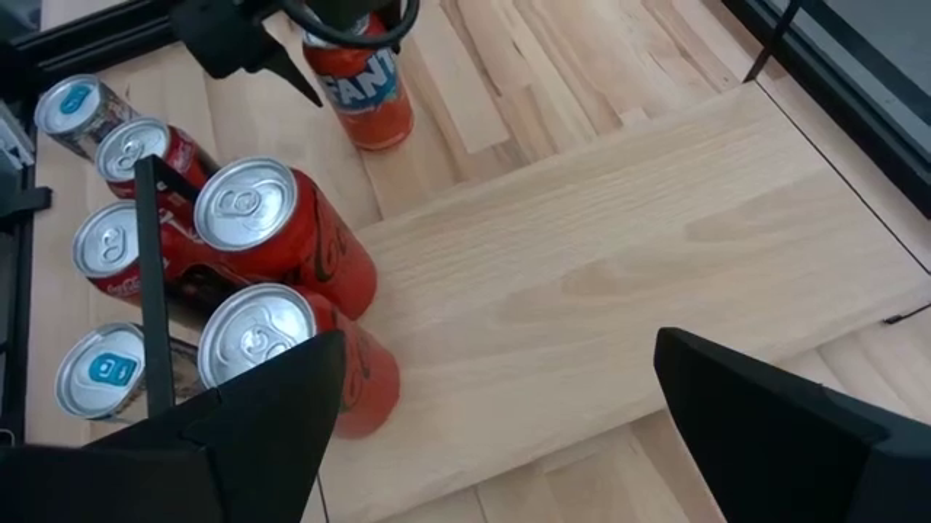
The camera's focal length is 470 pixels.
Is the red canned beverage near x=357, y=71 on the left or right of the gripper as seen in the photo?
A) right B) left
B) left
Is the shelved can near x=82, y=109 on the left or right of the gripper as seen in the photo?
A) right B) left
B) left
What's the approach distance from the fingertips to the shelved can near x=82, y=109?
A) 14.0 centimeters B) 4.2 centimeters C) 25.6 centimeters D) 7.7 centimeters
C) 25.6 centimeters
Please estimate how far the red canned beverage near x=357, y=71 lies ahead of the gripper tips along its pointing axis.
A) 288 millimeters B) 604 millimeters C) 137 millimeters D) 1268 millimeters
A) 288 millimeters
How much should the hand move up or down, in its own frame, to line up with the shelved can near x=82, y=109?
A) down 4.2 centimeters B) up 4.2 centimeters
B) up 4.2 centimeters
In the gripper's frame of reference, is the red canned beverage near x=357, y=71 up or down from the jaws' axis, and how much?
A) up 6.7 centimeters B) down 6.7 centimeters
A) up 6.7 centimeters
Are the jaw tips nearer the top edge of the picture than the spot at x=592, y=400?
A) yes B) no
A) yes
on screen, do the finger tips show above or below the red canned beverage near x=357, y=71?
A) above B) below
B) below
